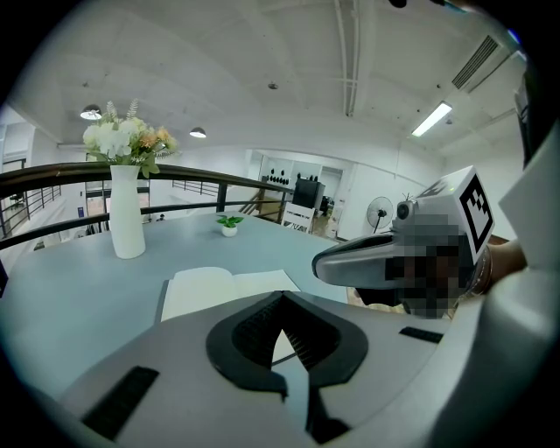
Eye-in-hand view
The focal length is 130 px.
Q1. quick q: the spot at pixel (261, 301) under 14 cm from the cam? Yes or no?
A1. yes

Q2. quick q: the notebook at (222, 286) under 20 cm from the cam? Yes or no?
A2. no

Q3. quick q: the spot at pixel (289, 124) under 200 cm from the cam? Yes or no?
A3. no

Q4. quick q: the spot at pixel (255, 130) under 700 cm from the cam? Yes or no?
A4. yes

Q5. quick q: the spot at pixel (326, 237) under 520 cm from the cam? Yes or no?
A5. yes

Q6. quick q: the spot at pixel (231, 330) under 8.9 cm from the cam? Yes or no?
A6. yes

